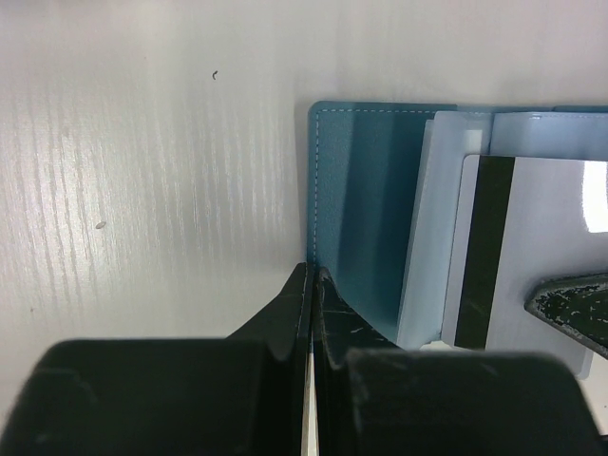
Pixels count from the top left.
From where this photo was taken, how far away is the spot at (558, 53)? No need to be exact.
Answer:
about 148 mm
Can you tell how far the spot at (317, 275) is from the camera? No need to be exact.
Answer:
about 132 mm
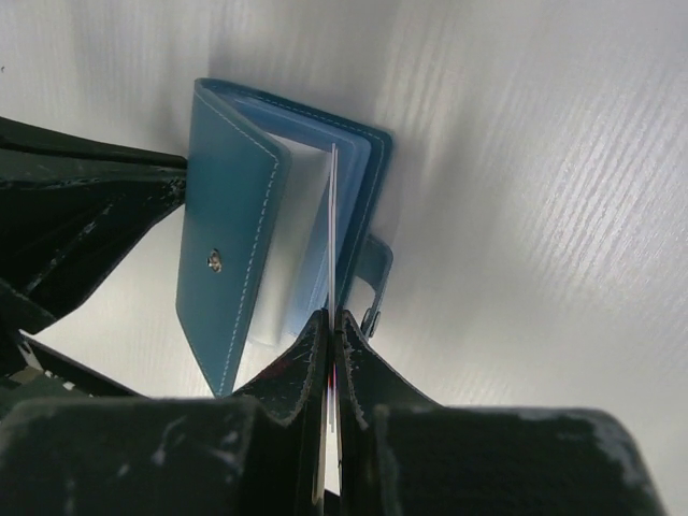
From where this photo was taken, how far away is the spot at (192, 333)? No need to be exact.
Answer:
about 181 mm
Can you tell how far the spot at (349, 137) is from the camera? No need to be exact.
Answer:
about 149 mm
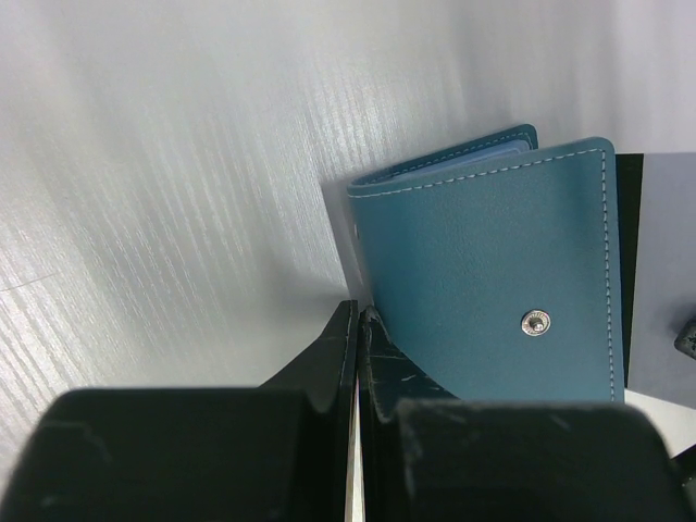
From where this photo was taken, how far away is the spot at (639, 50)? No need to be exact.
Answer:
about 165 mm
Can you tell how far the spot at (604, 152) is from the camera? No need to be exact.
Answer:
about 113 mm
